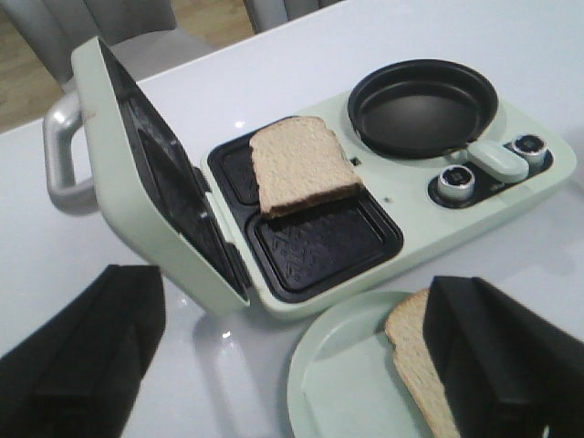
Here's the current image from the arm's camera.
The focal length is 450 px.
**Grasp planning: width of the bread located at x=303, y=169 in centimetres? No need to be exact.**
roughly 10 cm

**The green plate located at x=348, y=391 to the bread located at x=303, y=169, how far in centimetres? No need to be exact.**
roughly 22 cm

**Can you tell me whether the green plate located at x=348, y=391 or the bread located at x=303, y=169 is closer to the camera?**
the green plate

